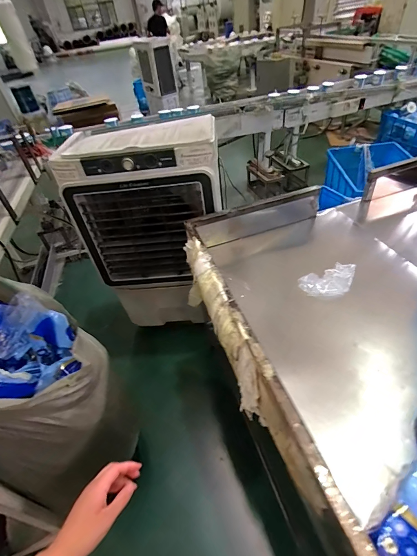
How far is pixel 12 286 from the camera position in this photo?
95.7 cm

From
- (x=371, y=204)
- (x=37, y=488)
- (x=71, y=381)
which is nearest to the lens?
(x=71, y=381)

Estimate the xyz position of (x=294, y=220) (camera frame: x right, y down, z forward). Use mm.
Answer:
(391, -260, 1357)

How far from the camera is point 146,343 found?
6.124 ft

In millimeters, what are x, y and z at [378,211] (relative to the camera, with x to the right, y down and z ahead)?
(886, -348, 1563)

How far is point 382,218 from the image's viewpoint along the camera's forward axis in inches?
63.01

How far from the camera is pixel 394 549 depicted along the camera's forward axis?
0.496 metres

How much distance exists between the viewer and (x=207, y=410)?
1.612m

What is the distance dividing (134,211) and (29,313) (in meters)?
0.679

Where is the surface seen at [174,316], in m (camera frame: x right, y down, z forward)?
(-0.209, 0.239, 1.838)

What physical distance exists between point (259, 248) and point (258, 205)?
8.12 inches

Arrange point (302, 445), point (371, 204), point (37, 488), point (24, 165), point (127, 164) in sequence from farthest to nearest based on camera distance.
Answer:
point (24, 165) > point (371, 204) > point (127, 164) > point (37, 488) > point (302, 445)

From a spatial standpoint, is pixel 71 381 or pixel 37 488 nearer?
pixel 71 381

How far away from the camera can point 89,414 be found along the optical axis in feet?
2.875

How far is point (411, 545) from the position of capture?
1.627ft

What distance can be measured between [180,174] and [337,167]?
1.813 metres

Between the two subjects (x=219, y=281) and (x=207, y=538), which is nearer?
(x=219, y=281)

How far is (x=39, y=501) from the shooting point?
3.110 ft

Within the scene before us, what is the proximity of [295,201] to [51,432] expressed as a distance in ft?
3.933

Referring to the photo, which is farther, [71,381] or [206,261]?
[206,261]

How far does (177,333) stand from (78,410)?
1039mm

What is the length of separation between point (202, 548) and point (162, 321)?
1.068 m

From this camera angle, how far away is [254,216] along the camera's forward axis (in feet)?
4.246
